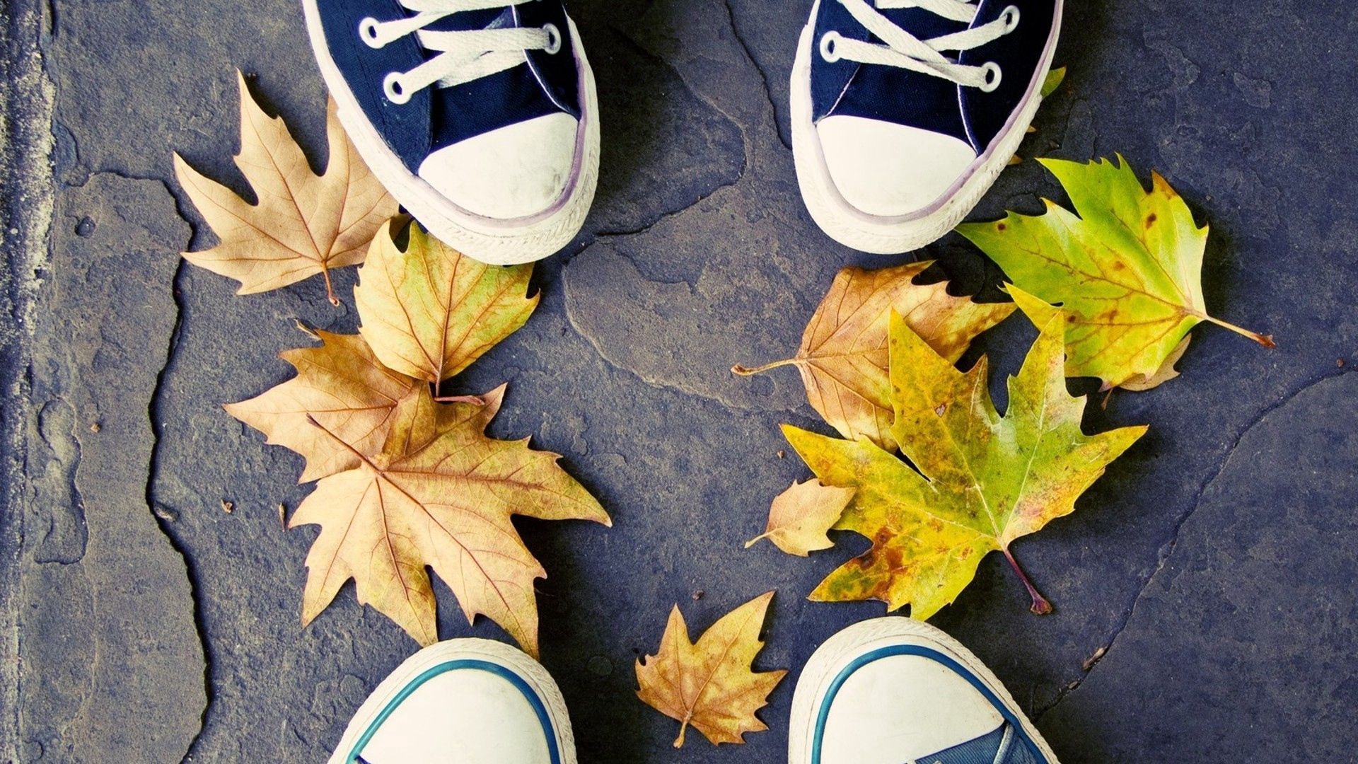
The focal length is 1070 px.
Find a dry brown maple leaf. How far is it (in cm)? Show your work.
Position in the image: (438, 518)
Edge pixels: (307, 554), (581, 488)
Apparent size = sqrt((581 - 307)^2 + (554 - 488)^2) = 282 px
True size: about 12.9 cm
Distance = focal length * true size / apparent size = 1070 * 12.9 / 282 = 48.9 cm
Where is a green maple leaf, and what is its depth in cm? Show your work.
Position in the image: (958, 472)
Edge pixels: (811, 594), (1064, 390)
Apparent size = sqrt((1064 - 811)^2 + (594 - 390)^2) = 325 px
True size: about 14.7 cm
Distance = focal length * true size / apparent size = 1070 * 14.7 / 325 = 48.4 cm
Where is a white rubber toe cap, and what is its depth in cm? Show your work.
Position in the image: (890, 163)
Edge pixels: (822, 151), (960, 175)
Apparent size = sqrt((960 - 822)^2 + (175 - 151)^2) = 140 px
True size: about 6.2 cm
Distance = focal length * true size / apparent size = 1070 * 6.2 / 140 = 47.4 cm
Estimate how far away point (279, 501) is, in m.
0.51
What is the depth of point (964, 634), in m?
0.52
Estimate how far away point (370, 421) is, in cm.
49.0
